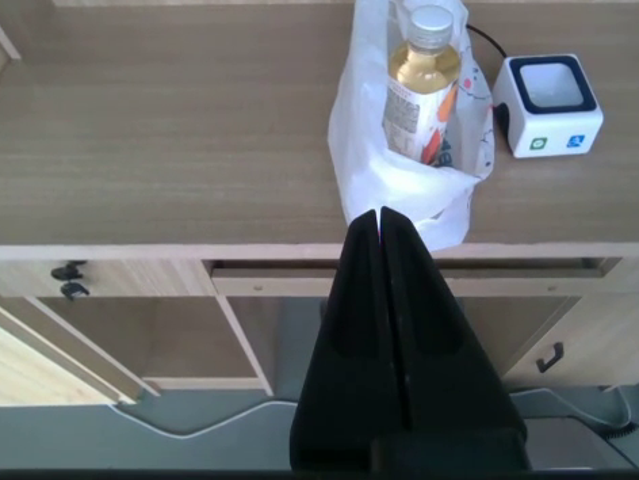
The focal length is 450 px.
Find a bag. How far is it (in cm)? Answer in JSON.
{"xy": [425, 190], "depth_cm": 38.9}
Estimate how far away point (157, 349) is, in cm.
108.1
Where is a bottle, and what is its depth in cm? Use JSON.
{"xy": [425, 60], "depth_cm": 42.0}
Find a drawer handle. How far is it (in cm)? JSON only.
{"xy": [543, 365], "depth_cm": 84.3}
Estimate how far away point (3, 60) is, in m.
0.672
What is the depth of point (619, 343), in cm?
77.9
